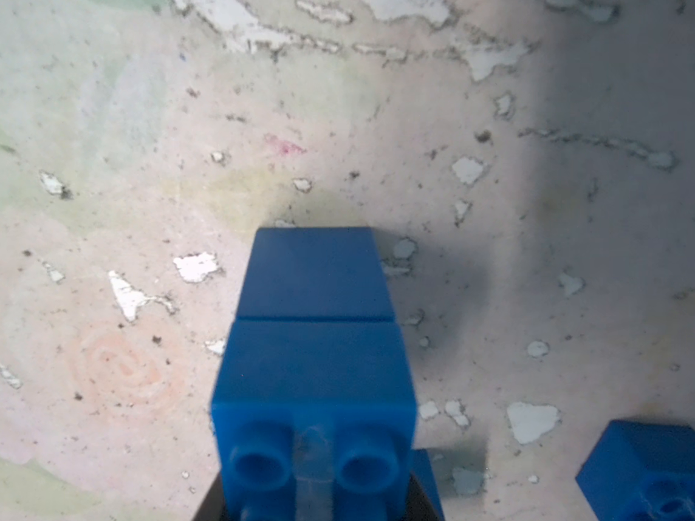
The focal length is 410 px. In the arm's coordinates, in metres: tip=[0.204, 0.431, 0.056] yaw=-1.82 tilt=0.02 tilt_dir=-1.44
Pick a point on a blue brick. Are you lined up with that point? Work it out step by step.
Blue brick: pixel (657, 482)
Where the gripper would land: (306, 478)
Gap right in the picture ≈ 0.111 m
Gap up in the picture ≈ -0.033 m
Picture right, in the arm's axes = (cos(yaw), sin(yaw)) = (cos(-1.82), sin(-1.82)) = (-0.247, -0.969)
Picture up, in the arm's axes = (-sin(yaw), cos(yaw)) = (0.969, -0.247)
Move = gap right * picture right + gap up * picture up = 0.111 * (-0.247, -0.969) + (-0.033) * (0.969, -0.247) = (-0.059, -0.099) m
Goal = tip + move = (0.204, 0.431) + (-0.059, -0.099) = (0.145, 0.332) m
Length of the move = sqrt((-0.059)^2 + (-0.099)^2) = 0.115 m
Lined up (within 0.02 m)? 0.115 >= 0.02, so no
